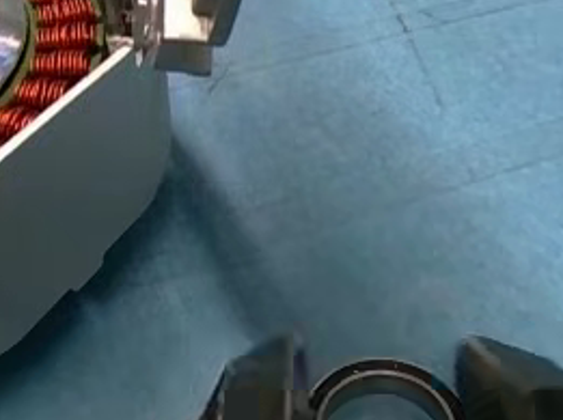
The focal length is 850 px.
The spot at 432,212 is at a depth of 13 cm.
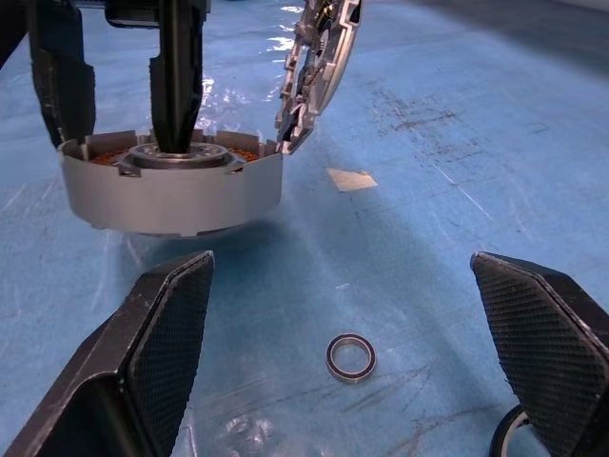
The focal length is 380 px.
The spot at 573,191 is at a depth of 23 cm.
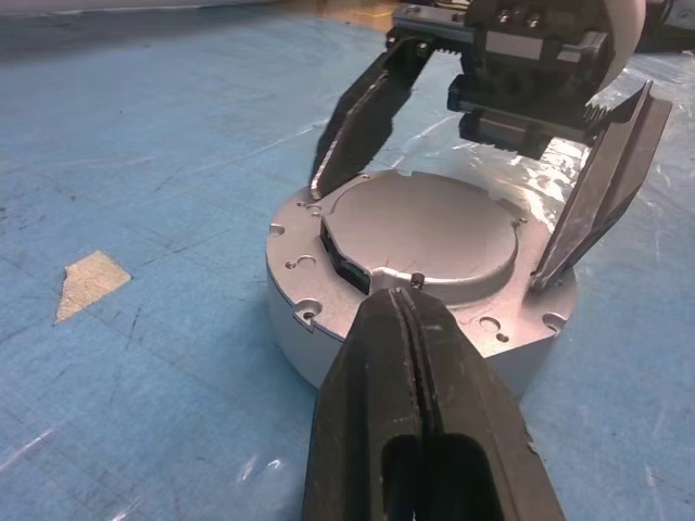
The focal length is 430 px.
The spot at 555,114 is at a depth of 15 cm.
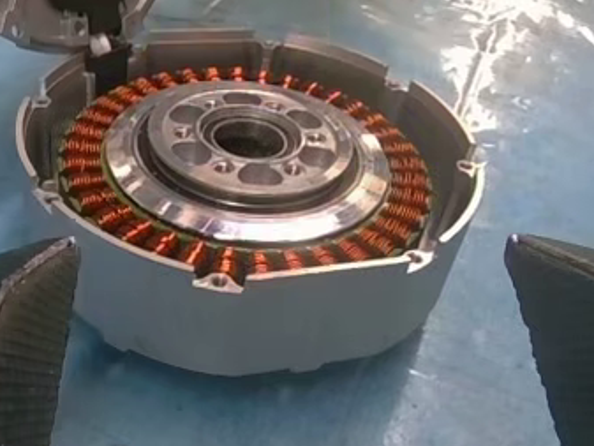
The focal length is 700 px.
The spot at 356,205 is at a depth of 14 cm.
